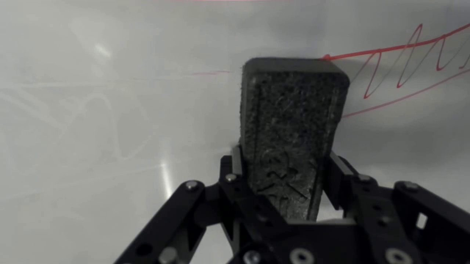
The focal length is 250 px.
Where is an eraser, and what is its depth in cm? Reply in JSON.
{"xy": [289, 120], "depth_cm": 13.6}
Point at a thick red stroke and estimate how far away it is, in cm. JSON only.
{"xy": [390, 50], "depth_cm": 18.3}
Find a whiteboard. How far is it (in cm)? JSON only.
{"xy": [66, 227], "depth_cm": 14.8}
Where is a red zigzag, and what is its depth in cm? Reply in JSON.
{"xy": [376, 74], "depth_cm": 18.7}
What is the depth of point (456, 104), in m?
0.230
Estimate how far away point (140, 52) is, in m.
0.128
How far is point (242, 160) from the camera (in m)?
0.148
